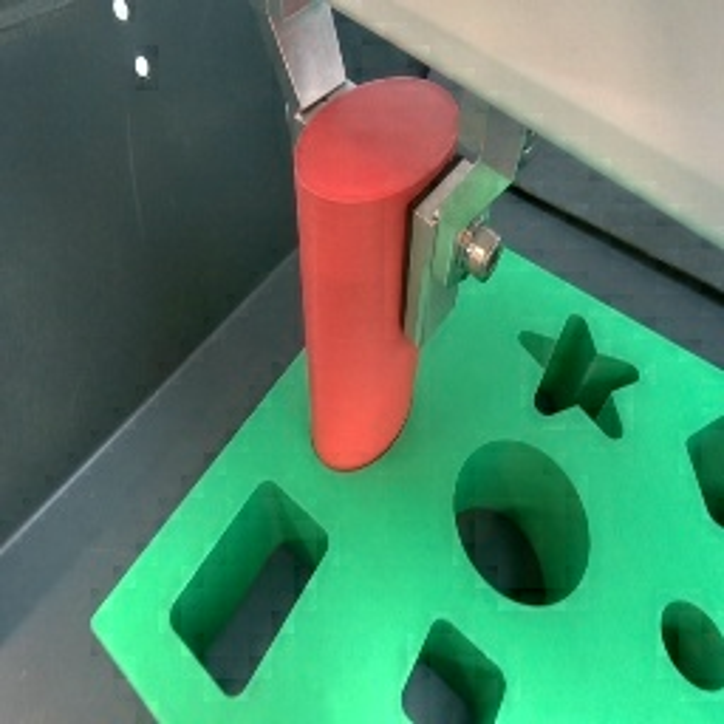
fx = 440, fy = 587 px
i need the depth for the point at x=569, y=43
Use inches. 2.7
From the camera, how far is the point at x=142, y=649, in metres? 0.149
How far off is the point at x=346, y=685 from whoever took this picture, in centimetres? 13.7
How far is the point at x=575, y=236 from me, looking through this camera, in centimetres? 33.8
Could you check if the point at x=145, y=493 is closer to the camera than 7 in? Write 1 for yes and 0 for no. 0
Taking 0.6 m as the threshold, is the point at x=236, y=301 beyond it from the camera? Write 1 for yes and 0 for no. 0
